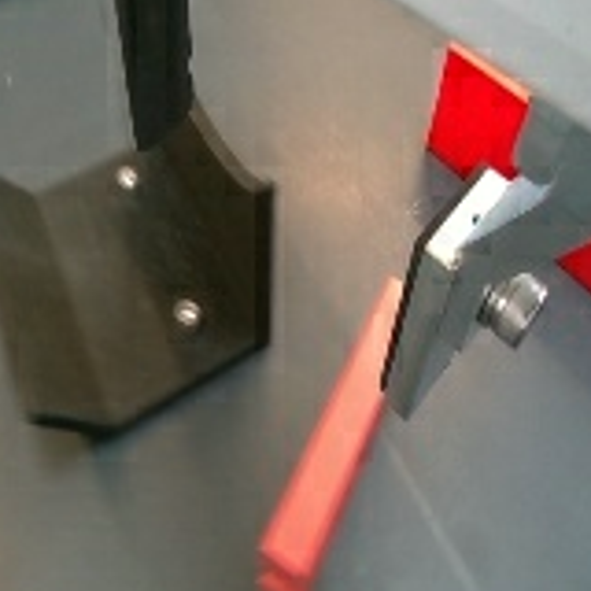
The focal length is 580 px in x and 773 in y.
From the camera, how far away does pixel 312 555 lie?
0.598ft

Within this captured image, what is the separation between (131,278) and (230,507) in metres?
0.098

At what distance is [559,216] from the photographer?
0.094m

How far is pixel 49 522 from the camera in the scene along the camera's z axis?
8.67 inches

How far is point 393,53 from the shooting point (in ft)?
1.237

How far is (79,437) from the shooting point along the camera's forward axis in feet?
0.783

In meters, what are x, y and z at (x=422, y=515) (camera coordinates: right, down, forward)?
(0.051, 0.066, 0.232)

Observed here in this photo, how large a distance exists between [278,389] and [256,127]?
0.439ft

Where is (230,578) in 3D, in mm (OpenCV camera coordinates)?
(-25, 81, 215)

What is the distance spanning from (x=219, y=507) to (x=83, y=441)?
64 millimetres

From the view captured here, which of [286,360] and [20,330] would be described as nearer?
[20,330]

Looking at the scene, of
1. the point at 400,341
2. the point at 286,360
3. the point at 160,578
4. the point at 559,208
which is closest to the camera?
the point at 559,208

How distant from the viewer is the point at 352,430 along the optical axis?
20.3 cm

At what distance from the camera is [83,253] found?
0.278 m

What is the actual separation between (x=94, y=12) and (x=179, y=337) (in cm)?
22.0

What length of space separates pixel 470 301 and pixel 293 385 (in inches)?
5.97

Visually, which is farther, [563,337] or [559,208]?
[563,337]

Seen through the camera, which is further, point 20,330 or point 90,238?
point 90,238

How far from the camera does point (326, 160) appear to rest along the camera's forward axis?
32.7 centimetres

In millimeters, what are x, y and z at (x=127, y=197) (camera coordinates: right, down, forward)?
(-88, -38, 297)

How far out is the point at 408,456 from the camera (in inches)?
9.62

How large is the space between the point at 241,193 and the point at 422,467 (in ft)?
0.369

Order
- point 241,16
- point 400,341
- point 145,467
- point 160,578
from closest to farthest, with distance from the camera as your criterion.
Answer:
1. point 400,341
2. point 160,578
3. point 145,467
4. point 241,16
